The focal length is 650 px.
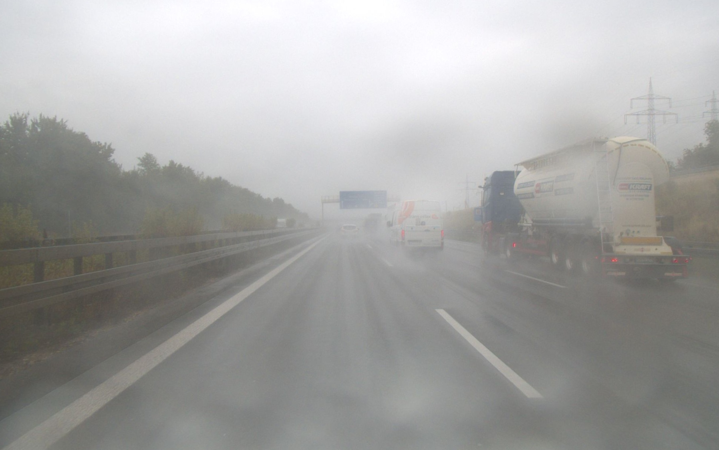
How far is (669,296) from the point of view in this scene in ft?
52.6

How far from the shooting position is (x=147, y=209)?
14.6 metres

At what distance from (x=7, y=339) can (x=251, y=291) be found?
6.98 meters

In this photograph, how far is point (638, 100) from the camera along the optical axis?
645 inches

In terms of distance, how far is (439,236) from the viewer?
2773 centimetres

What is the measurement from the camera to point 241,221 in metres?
25.3

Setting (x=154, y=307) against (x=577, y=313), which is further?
(x=577, y=313)

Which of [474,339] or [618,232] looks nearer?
[474,339]

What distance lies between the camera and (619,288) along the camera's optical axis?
643 inches

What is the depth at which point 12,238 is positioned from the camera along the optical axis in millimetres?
14128

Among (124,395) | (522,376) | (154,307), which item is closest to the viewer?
(124,395)

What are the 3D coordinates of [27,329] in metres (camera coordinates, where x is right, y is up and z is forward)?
(-4.34, -1.30, 8.45)

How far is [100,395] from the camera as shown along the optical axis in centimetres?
575

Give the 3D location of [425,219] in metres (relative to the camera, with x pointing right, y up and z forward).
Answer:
(2.86, 0.20, 27.75)

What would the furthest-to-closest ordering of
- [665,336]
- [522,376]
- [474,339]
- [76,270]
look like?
[665,336] → [76,270] → [474,339] → [522,376]

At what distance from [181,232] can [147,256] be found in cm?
122

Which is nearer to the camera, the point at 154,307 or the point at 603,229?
the point at 154,307

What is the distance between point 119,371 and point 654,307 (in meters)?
13.7

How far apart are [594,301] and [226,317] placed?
32.7 feet

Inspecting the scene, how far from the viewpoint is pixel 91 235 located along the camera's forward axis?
1812 cm

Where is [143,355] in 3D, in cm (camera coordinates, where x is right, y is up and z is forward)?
(-244, -141, 731)

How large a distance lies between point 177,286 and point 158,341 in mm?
6873

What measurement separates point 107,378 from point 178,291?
7.89 meters
